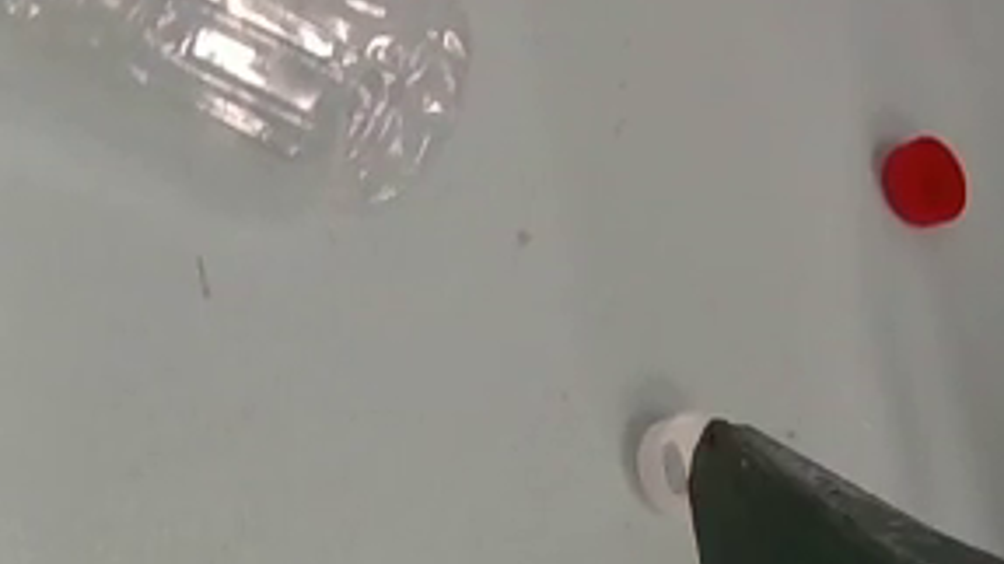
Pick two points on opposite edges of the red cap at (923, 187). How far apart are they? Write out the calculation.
True span ≈ 3.1 cm
Opposite edges: (923, 138), (923, 225)
Span in the image = 225 − 138 = 87 px
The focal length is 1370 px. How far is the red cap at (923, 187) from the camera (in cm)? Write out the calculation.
Depth = focal length × true span / span in the image = 1370 × 3.1 / 87 = 48.8 cm
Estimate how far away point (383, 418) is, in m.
0.36
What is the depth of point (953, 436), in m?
0.47
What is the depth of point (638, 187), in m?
0.42
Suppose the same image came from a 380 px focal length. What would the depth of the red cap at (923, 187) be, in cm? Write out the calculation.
Depth = focal length × true span / span in the image = 380 × 3.1 / 87 = 13.5 cm
